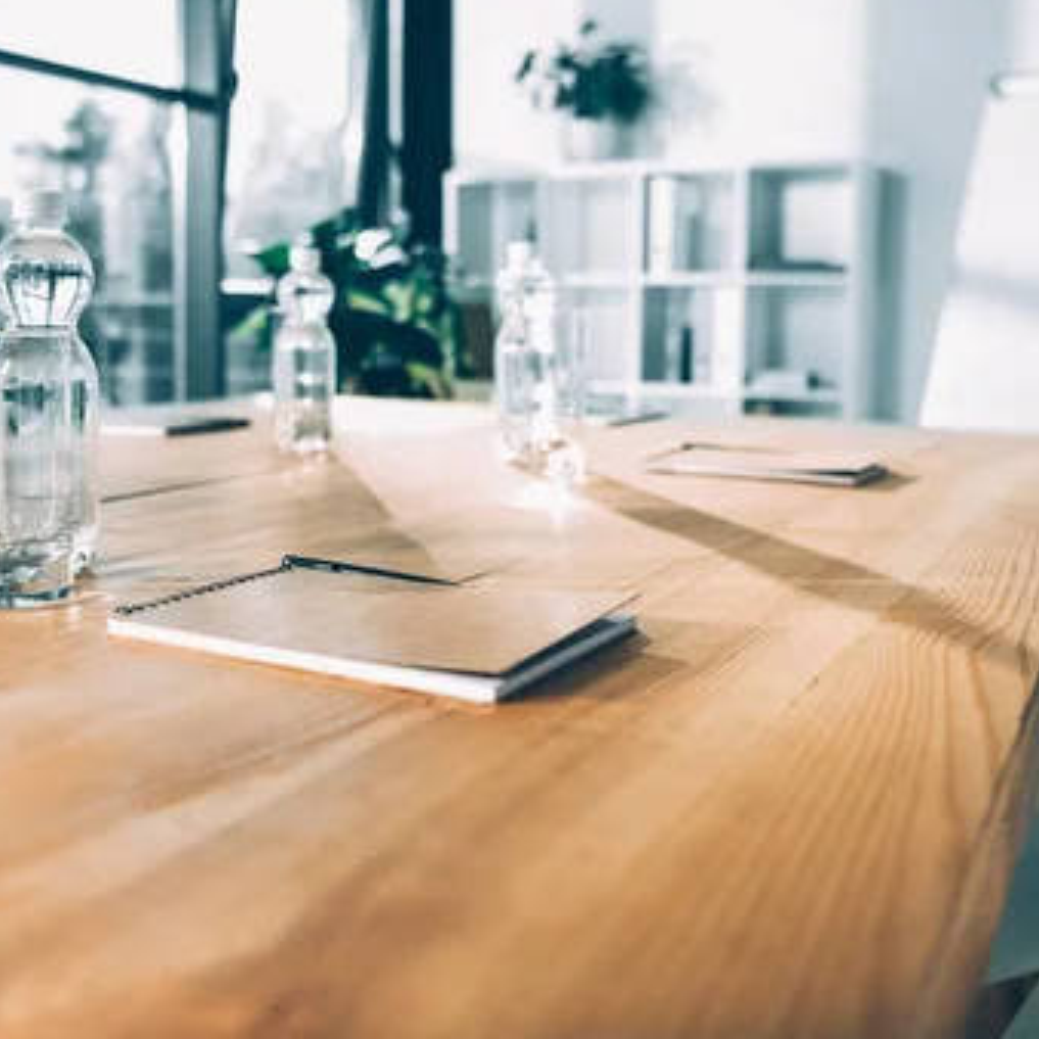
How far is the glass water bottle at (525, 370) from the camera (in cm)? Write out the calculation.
Endpoints: (526, 241), (525, 468)
True size ≈ 26.7 cm
Apparent size = √((526 − 525)² + (468 − 241)²) = 227 px
Focal length ≈ 1400 px
Depth = focal length × true size / apparent size = 1400 × 26.7 / 227 = 164.7 cm
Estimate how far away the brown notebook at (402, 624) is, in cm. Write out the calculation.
Endpoints: (113, 611), (604, 650)
True size ≈ 25.1 cm
Apparent size = √((604 − 113)² + (650 − 611)²) = 493 px
Depth = focal length × true size / apparent size = 1400 × 25.1 / 493 = 71.3 cm
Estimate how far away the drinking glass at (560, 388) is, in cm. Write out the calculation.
Endpoints: (562, 310), (562, 487)
True size ≈ 19.2 cm
Apparent size = 487 − 310 = 177 px
Depth = focal length × true size / apparent size = 1400 × 19.2 / 177 = 151.9 cm
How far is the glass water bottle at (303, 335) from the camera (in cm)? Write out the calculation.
Endpoints: (303, 242), (303, 455)
True size ≈ 25.7 cm
Apparent size = 455 − 242 = 213 px
Depth = focal length × true size / apparent size = 1400 × 25.7 / 213 = 168.9 cm
